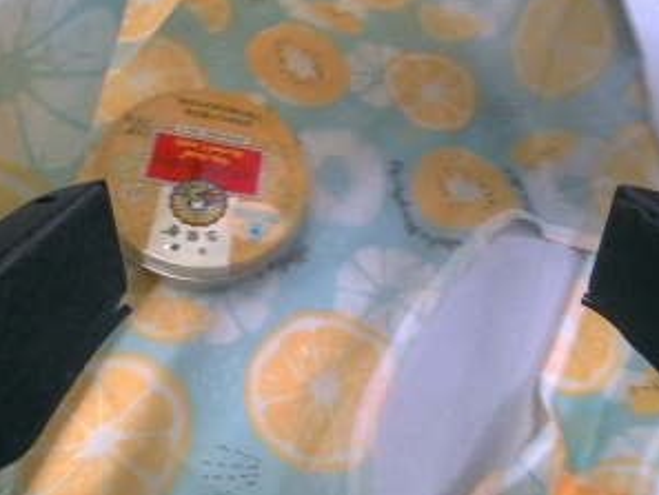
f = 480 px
**Distance of the spot at pixel x=631, y=245 from the lens, in meters? Return JSON.**
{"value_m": 0.081}

**Give me the direct distance from the spot at pixel x=606, y=16 to the spot at pixel x=151, y=302. Give it in meters. Return JSON.**
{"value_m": 0.216}

**What depth does the camera see the spot at pixel x=478, y=413 at, in meters? Return JSON.**
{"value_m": 0.175}

**How far away does the spot at pixel x=151, y=302 sit from the point where this was shot, in meters? Return JSON.**
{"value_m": 0.160}

**Which one's further back, the spot at pixel x=367, y=265 or the spot at pixel x=560, y=223? Return JSON.**
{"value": "spot at pixel x=560, y=223"}

**Range to the spot at pixel x=154, y=87, in meters? Return JSON.**
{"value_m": 0.194}

**What depth would a depth sensor at the camera report for the spot at pixel x=606, y=16, in meters? Return JSON.**
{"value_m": 0.203}

**Could you tell me how far apart the spot at pixel x=631, y=245 and the spot at pixel x=560, y=223 really are, in meters? Return JSON.**
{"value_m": 0.148}

